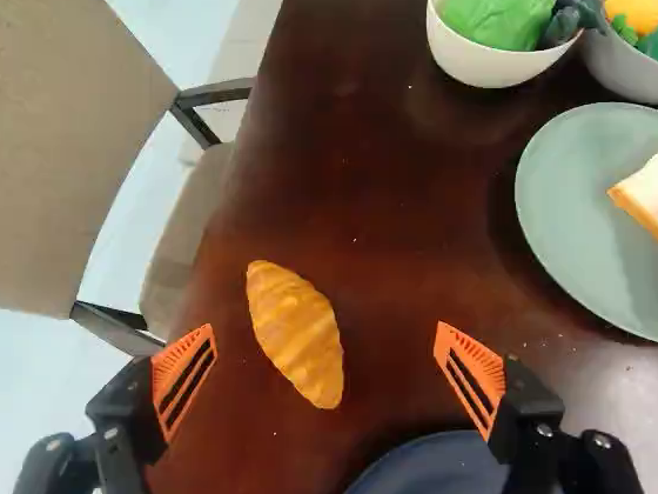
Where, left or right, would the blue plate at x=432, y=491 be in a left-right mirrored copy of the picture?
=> left
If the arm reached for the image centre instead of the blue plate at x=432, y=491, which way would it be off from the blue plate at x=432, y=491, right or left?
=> left
